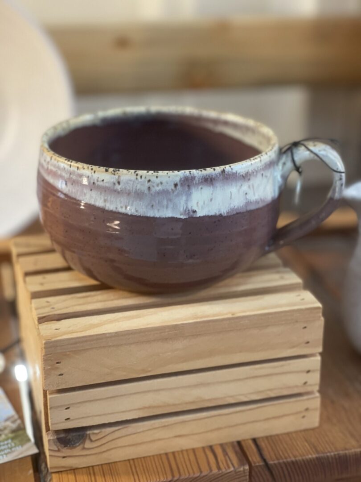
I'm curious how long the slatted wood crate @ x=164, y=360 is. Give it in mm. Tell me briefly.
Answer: Approximately 148 millimetres.
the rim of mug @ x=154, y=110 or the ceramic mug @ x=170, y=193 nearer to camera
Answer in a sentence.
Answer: The closer one is the ceramic mug.
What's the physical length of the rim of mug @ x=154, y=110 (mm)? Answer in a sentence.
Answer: It's about 129 millimetres long.
